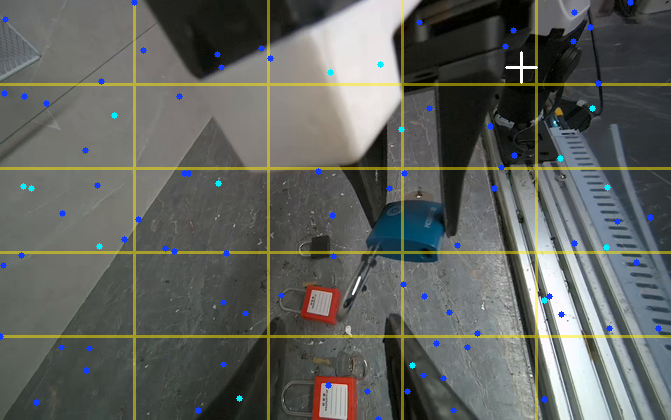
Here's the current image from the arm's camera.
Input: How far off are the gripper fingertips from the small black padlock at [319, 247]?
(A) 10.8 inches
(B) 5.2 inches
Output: A
